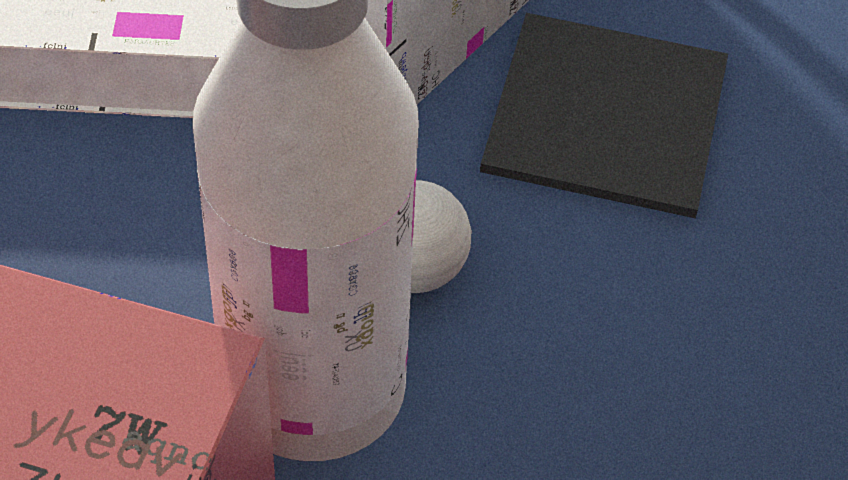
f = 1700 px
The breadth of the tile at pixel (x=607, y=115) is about seven centimetres.
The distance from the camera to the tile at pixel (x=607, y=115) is fifty-eight centimetres.
